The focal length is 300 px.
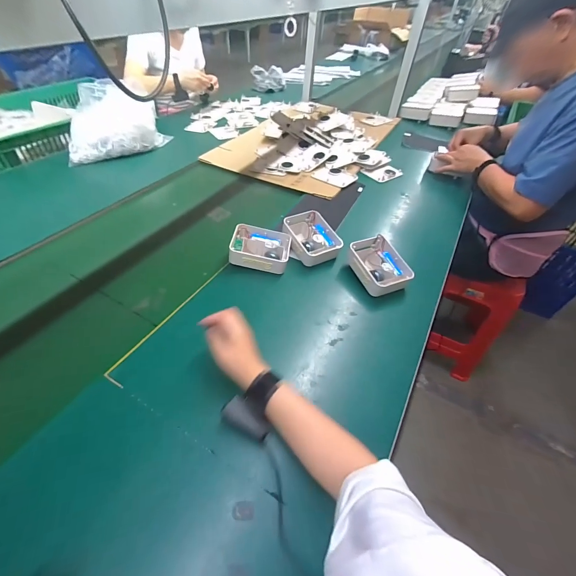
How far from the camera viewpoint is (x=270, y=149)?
1.063m

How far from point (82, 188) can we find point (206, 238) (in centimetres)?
57.5

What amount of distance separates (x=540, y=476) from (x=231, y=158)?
1521mm

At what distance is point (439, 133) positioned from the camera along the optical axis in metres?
1.318

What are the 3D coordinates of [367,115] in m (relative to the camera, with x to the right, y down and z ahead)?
(0.339, -0.740, 1.344)

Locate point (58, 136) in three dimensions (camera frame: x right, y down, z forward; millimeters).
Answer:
(-770, -503, 987)

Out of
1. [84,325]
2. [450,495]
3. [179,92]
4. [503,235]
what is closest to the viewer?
[84,325]

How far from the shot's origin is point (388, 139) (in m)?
1.255

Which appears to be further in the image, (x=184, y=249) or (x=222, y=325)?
(x=184, y=249)

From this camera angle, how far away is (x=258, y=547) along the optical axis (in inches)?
13.40

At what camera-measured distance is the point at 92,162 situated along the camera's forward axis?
3.130 feet

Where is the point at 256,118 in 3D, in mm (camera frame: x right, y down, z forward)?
(-137, -714, 1292)

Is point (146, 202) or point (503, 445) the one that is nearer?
point (146, 202)

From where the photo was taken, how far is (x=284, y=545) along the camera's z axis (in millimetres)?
339

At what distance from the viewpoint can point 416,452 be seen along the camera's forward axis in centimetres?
109.3

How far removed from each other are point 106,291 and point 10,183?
0.658 metres

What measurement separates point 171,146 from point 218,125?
23.3 centimetres

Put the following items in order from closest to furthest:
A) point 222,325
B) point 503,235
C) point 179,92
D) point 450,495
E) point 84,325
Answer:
point 222,325, point 84,325, point 503,235, point 450,495, point 179,92

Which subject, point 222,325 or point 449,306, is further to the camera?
point 449,306

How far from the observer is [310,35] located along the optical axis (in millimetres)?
1306

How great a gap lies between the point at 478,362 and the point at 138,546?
4.134 feet

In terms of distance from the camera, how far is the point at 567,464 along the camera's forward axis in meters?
1.040

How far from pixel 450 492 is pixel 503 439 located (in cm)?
30.7
